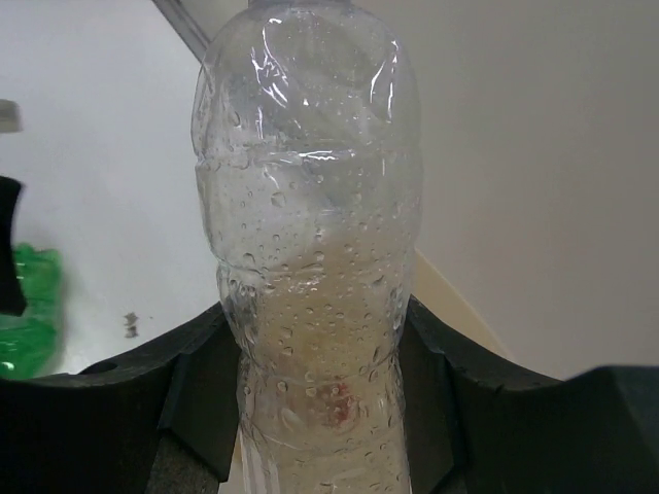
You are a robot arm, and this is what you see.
farther from camera (the spot at pixel (x=213, y=330) vs the spot at pixel (x=518, y=262)): spot at pixel (x=518, y=262)
depth diff the spot at pixel (x=61, y=87) - the spot at pixel (x=567, y=100) (meters): 0.18
farthest of the spot at pixel (x=445, y=97) and the spot at pixel (x=128, y=434): spot at pixel (x=445, y=97)
depth of the spot at pixel (x=431, y=134) (meters): 0.51
distance the spot at pixel (x=213, y=330) to the spot at pixel (x=445, y=97) (meters): 0.45
estimated 3D distance, the spot at pixel (x=61, y=87) to the spot at pixel (x=567, y=100) (meters): 0.64
Euclidean the spot at pixel (x=518, y=262)–the spot at pixel (x=431, y=134) (meters): 0.19
